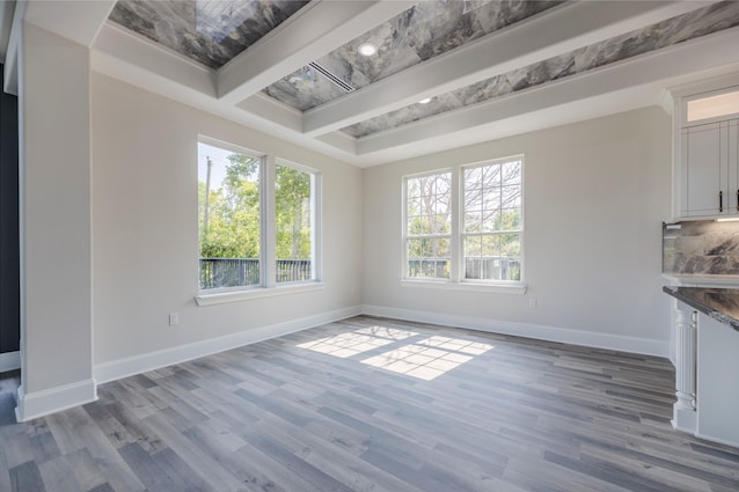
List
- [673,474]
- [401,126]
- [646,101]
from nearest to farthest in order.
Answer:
[673,474] < [646,101] < [401,126]

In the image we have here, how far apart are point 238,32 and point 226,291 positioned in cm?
271

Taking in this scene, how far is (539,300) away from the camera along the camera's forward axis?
13.5ft

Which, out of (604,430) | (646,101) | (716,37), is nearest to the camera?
(604,430)

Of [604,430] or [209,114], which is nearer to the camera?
[604,430]

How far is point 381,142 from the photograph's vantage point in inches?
192

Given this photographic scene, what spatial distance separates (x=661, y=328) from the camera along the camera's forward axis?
3.43 m

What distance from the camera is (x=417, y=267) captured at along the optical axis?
5359 millimetres

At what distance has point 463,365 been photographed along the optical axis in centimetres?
320

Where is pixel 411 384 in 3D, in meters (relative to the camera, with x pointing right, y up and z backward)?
(0.37, -1.22, -2.76)

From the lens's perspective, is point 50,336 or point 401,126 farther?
point 401,126

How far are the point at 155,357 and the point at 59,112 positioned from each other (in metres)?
2.25

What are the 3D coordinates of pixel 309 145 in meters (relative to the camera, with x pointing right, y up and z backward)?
(-0.89, 1.50, -4.71)

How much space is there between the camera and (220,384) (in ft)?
9.07

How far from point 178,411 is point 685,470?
313cm

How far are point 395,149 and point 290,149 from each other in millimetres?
1584

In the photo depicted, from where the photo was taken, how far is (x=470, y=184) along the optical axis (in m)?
4.81

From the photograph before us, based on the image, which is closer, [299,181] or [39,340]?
[39,340]

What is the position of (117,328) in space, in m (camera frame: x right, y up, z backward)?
(-2.32, -0.76, -2.91)

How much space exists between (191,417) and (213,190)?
246cm

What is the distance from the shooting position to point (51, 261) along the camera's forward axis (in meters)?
2.33

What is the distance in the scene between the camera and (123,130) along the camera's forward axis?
2.97 metres

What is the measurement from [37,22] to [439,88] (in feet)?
10.3
